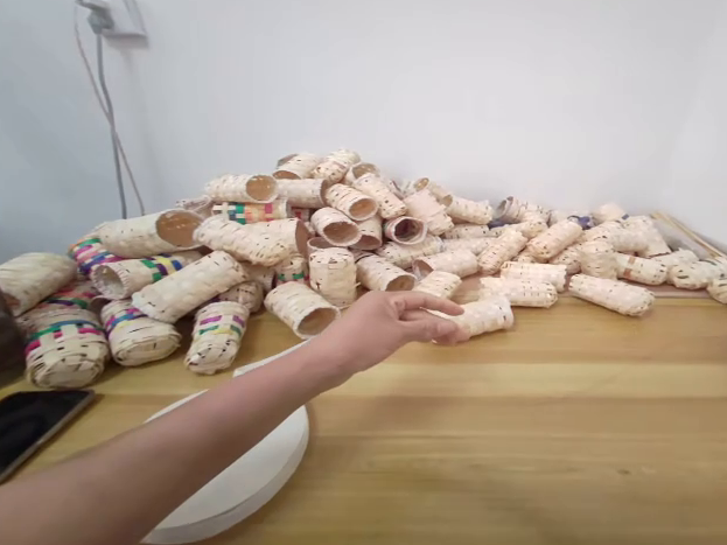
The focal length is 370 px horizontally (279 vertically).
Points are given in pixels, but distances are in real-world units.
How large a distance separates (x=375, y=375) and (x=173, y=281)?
29.2 centimetres

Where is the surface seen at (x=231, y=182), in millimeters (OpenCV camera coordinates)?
(-197, -185, 595)

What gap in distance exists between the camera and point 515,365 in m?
0.435

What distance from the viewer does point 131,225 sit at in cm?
56.5

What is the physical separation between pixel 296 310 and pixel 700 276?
0.638 metres

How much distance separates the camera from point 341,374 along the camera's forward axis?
28.3 centimetres

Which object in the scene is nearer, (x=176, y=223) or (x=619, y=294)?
(x=619, y=294)

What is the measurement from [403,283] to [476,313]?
0.165 meters

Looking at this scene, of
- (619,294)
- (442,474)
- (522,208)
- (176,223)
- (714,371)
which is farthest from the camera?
(522,208)

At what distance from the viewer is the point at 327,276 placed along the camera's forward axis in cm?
55.3

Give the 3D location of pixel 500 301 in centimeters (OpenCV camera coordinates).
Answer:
(18.3, 5.2, 48.5)

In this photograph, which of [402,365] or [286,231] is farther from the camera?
[286,231]

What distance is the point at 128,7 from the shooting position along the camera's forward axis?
0.689m

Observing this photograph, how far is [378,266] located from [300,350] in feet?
1.068

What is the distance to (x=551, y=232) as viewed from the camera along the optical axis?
597mm

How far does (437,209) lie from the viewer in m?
0.666

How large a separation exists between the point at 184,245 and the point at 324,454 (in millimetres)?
428

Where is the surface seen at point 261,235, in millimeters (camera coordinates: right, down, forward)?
(-135, -72, 550)

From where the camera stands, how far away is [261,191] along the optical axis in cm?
63.6

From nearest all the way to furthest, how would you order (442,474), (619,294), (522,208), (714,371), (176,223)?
1. (442,474)
2. (714,371)
3. (619,294)
4. (176,223)
5. (522,208)

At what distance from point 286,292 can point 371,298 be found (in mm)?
262

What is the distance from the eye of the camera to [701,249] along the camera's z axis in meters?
0.598

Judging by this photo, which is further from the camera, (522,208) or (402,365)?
(522,208)
